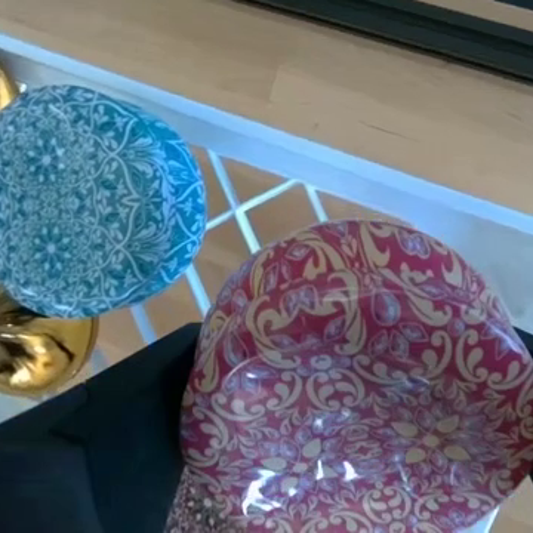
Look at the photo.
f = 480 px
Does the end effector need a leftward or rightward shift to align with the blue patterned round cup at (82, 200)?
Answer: left
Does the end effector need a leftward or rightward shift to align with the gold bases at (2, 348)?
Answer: left
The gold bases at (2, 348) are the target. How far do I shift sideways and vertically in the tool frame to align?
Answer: left 11.6 centimetres, down 2.8 centimetres
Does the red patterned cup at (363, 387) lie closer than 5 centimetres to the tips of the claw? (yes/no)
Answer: yes
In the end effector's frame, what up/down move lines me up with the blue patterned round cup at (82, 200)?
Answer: up 2.8 centimetres
